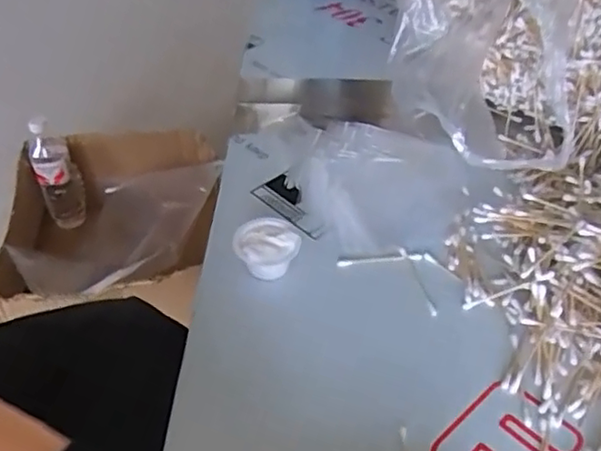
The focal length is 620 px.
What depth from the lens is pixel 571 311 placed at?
453mm

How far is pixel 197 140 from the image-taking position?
3.905 feet

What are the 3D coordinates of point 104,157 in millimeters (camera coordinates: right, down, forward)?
(-381, -132, 1202)

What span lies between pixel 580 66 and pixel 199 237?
0.675 metres

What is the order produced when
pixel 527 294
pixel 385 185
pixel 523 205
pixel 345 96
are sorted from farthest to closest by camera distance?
pixel 345 96 → pixel 385 185 → pixel 523 205 → pixel 527 294

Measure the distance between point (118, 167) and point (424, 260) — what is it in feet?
2.718

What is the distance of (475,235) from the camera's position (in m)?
0.541

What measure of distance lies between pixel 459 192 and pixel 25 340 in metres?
0.395

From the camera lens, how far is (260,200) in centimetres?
59.3

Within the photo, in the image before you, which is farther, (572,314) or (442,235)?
(442,235)

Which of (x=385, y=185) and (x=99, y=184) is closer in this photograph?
(x=385, y=185)

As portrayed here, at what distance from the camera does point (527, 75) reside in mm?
609

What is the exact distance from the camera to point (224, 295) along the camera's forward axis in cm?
60.3

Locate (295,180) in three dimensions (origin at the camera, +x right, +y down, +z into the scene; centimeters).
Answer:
(-0.5, -4.4, 60.9)

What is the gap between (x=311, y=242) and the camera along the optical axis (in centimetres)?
55.6

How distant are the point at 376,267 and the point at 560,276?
0.492 feet

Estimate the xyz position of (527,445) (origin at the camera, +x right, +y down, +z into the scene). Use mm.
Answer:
(151, 147, 412)

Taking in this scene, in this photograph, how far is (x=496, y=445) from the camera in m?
0.413

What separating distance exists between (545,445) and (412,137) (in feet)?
1.080

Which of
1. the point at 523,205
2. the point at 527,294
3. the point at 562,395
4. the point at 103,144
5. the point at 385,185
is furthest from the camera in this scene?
the point at 103,144

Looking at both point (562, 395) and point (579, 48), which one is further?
point (579, 48)

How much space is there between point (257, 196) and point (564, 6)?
32.6 cm

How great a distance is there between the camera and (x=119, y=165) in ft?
3.943
